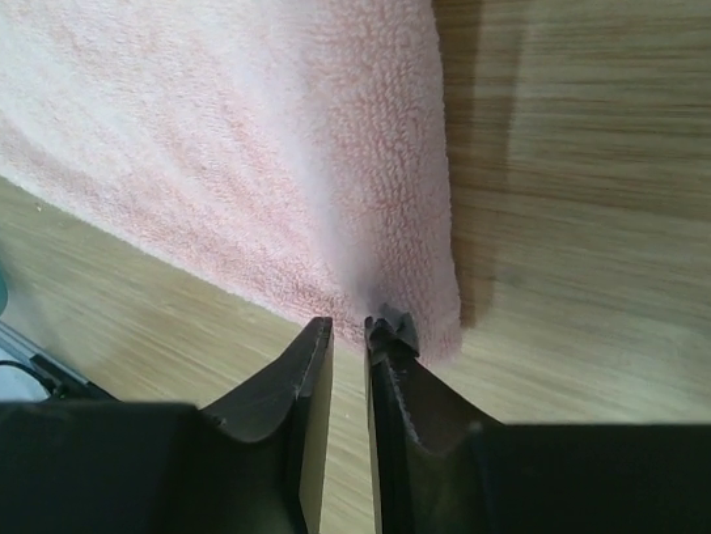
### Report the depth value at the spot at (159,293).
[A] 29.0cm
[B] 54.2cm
[A]

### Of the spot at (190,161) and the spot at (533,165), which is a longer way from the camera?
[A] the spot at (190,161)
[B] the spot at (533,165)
[A]

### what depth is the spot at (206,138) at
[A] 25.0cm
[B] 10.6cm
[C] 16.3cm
[C]

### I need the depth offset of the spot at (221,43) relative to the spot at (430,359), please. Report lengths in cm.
-2.6cm.

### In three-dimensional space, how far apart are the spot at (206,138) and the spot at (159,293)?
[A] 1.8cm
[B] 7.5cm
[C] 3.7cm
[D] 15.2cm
[D]

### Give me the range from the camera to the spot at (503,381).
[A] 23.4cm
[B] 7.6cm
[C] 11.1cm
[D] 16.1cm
[D]

